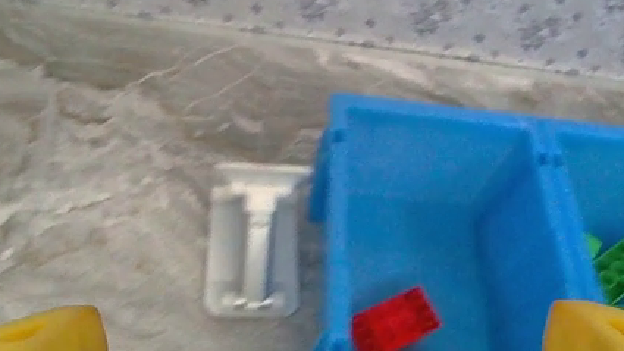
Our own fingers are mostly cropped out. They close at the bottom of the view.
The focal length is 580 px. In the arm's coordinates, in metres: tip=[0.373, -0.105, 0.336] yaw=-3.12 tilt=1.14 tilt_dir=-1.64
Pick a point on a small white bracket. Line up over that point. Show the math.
Small white bracket: pixel (256, 240)
Spot straight below the gripper: below the picture
Gap right in the picture: about 0.002 m
Gap up in the picture: about 0.150 m
Picture right, in the arm's axes = (cos(yaw), sin(yaw)) = (cos(-3.12), sin(-3.12)) = (-1.000, -0.022)
Picture up, in the arm's axes = (-sin(yaw), cos(yaw)) = (0.022, -1.000)
Move = gap right * picture right + gap up * picture up = 0.002 * (-1.000, -0.022) + 0.150 * (0.022, -1.000) = (0.001, -0.150) m
Goal = tip + move = (0.373, -0.105) + (0.001, -0.150) = (0.374, -0.255) m
Length of the move = sqrt(0.001^2 + (-0.150)^2) = 0.150 m
Already lined up (within 0.02 m)? 0.150 >= 0.02, so no
